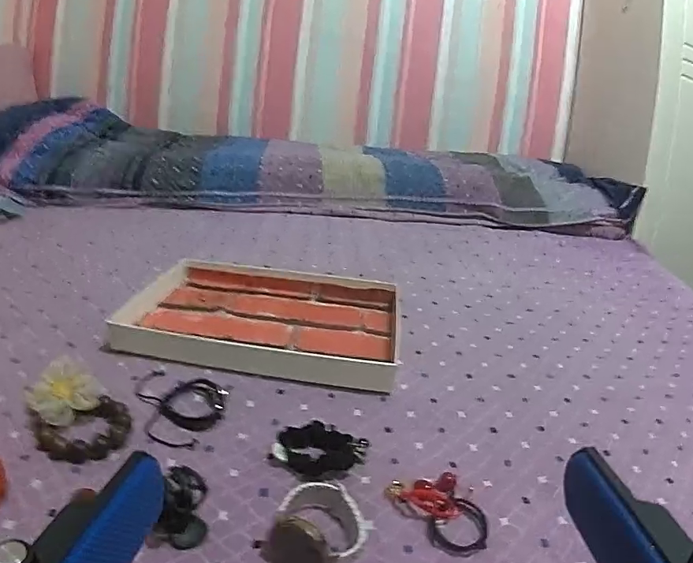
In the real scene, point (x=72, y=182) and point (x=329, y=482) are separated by 120.8 cm, point to point.
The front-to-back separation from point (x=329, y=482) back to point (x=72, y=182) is 82.8 cm.
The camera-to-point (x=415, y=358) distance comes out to 58.2 cm.
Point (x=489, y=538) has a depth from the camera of 31.3 cm.
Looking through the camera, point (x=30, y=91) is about 164.1 cm away.
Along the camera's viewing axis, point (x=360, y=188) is 126.6 cm out.
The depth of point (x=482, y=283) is 85.6 cm.
